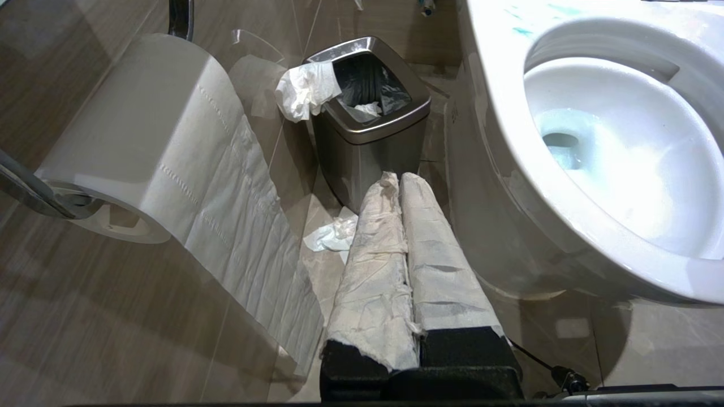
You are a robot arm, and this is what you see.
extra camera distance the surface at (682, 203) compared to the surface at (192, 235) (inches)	11.5
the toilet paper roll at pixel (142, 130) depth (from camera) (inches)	7.2
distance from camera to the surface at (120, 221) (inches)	7.9
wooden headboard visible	no
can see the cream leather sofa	no
